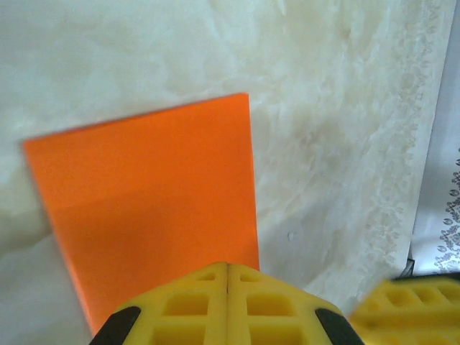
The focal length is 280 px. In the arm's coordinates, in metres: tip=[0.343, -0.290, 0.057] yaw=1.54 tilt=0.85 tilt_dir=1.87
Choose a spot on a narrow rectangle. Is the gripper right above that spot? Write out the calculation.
Narrow rectangle: at (152, 195)
Spot straight below the gripper: (158, 241)
Offset right in the image ~ -0.002 m
Offset up in the image ~ 0.021 m
Image right, in the arm's axes = (cos(yaw), sin(yaw)) = (cos(1.54), sin(1.54)) = (0.031, 1.000)
Image up, in the arm's axes = (-sin(yaw), cos(yaw)) = (-1.000, 0.031)
Move = offset right * image right + offset up * image up = -0.002 * (0.031, 1.000) + 0.021 * (-1.000, 0.031) = (-0.021, -0.001) m
Goal = tip + move = (0.343, -0.290) + (-0.021, -0.001) = (0.322, -0.291) m
Distance to move = sqrt((-0.021)**2 + (-0.001)**2) = 0.021 m
Lined up (within 0.02 m)? 0.021 >= 0.02, so no
